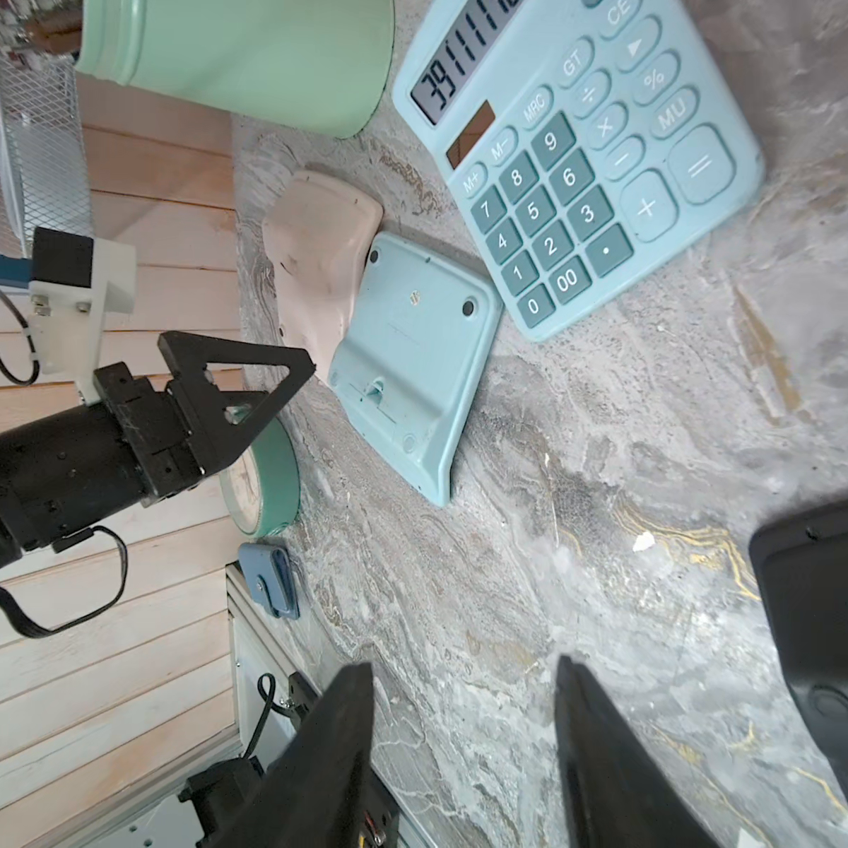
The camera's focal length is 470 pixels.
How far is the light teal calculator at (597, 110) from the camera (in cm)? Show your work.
Actual span ≈ 12.4 cm
Endpoints: (452, 191), (707, 50)
Span in pixels = √((707 - 452)² + (191 - 50)²) = 291 px
Depth = focal length × actual span / span in pixels = 470 × 12.4 / 291 = 20.0 cm
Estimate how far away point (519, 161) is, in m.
0.22
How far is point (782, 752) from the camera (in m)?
0.20
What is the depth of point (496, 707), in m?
0.32
